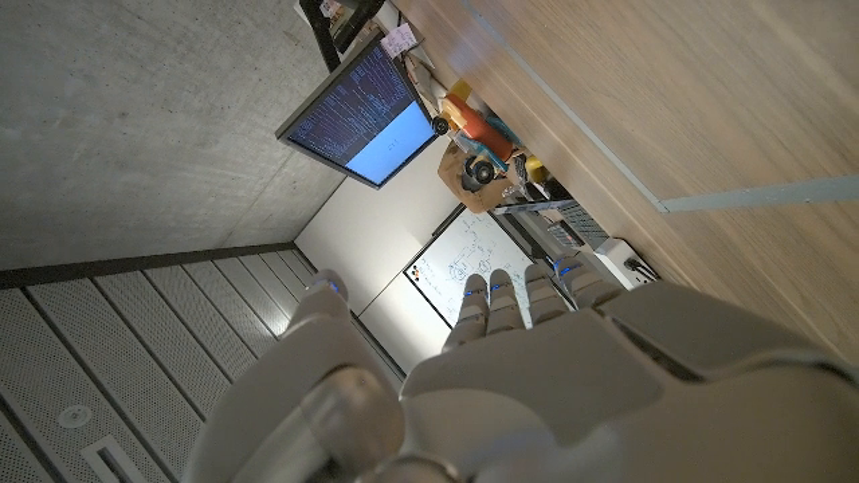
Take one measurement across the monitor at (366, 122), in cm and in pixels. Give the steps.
True span ≈ 36.4 cm
Opposite edges: (327, 164), (408, 79)
Span in the image = √((408 - 327)² + (164 - 79)²) = 117 px
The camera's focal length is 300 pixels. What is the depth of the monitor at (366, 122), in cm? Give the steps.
Depth = focal length · true span / span in the image = 300 · 36.4 / 117 = 93.3 cm
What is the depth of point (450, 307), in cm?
228.2
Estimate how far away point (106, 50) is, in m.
0.890
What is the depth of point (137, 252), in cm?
151.3
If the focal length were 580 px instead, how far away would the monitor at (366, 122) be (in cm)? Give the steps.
Depth = focal length · true span / span in the image = 580 · 36.4 / 117 = 180.4 cm
